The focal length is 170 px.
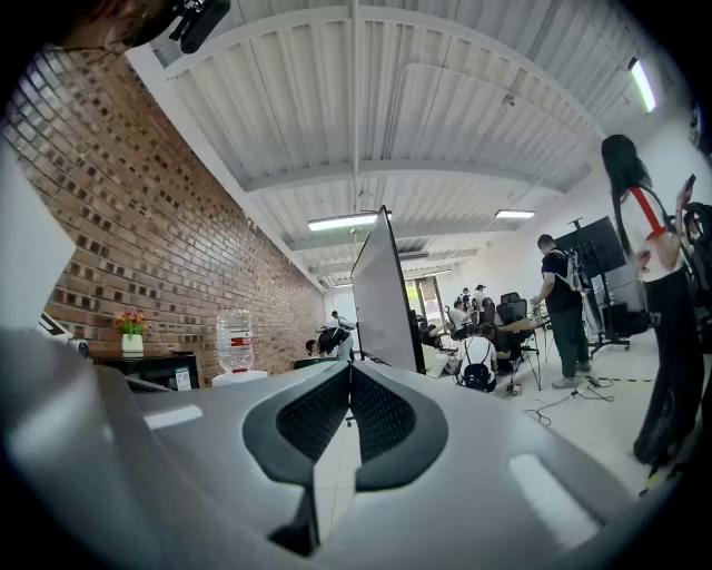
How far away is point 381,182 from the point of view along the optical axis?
74.72 inches

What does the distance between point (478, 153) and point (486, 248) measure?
3229 millimetres

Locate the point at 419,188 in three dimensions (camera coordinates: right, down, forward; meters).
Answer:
(0.903, -1.275, 2.065)

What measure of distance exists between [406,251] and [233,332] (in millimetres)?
3941

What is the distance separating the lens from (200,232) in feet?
2.93

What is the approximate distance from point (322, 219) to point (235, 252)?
1048 mm

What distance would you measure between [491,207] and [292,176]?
3.38 meters

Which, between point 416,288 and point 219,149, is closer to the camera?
point 219,149

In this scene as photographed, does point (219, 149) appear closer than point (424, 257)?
Yes

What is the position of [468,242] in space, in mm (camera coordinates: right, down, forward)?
(2968, -1009, 3816)

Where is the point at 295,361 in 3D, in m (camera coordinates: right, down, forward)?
(-0.882, 1.198, 2.293)

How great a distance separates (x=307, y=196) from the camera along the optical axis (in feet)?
6.45

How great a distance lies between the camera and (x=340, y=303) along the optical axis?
15.136ft

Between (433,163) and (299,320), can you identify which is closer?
(433,163)

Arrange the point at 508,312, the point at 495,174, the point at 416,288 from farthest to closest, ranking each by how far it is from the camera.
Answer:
1. the point at 416,288
2. the point at 508,312
3. the point at 495,174

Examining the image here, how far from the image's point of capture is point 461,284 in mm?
4379

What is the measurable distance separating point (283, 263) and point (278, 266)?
193mm

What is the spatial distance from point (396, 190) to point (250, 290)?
7.025 feet

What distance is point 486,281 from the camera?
3691 mm

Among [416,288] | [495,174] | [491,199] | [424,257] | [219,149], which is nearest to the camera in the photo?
[219,149]

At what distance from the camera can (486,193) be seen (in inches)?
83.58

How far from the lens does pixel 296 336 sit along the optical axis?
2.56 m

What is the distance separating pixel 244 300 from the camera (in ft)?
4.50
